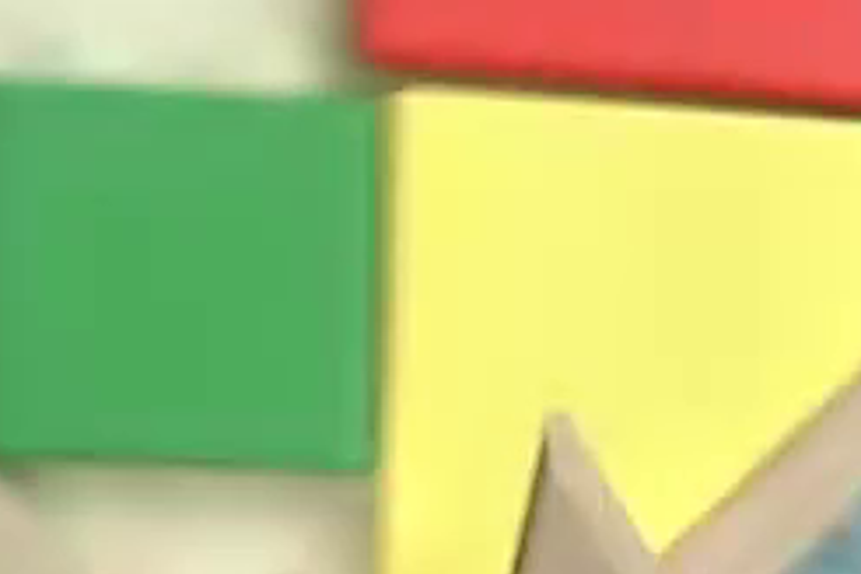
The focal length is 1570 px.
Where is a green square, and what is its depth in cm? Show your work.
Location: (173, 239)
Opposite edges: (169, 458), (182, 91)
Apparent span = sqrt((182 - 169)^2 + (458 - 91)^2) = 367 px
Actual span ≈ 3.3 cm
Depth = focal length * actual span / apparent span = 1570 * 3.3 / 367 = 14.1 cm
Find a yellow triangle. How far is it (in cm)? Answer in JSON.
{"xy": [663, 274], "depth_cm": 14.9}
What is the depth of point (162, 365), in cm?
14.2
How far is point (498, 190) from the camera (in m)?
0.146
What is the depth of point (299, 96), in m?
0.141
